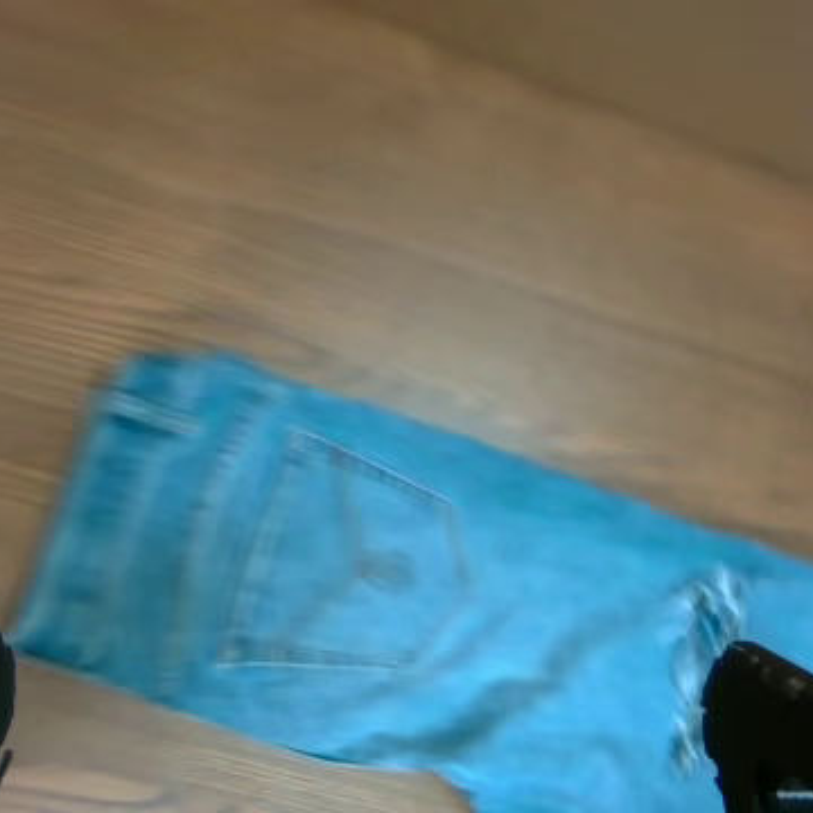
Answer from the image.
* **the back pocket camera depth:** 47.4 cm.
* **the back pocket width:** 14.0 cm.
